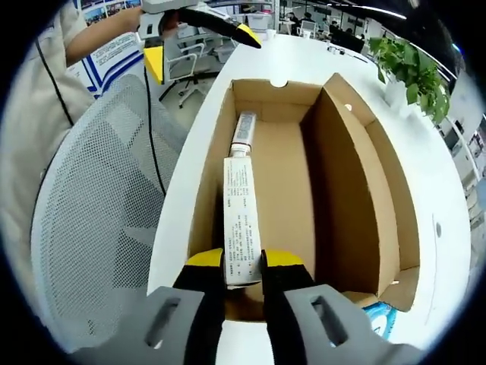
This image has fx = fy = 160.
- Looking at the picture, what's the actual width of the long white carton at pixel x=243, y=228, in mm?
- I'd say 27 millimetres.
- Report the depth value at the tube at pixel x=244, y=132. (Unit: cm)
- The depth is 23.4 centimetres.
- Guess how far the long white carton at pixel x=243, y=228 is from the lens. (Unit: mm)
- About 121 millimetres.
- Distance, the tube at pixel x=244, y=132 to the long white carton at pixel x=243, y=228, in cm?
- ~15.6 centimetres
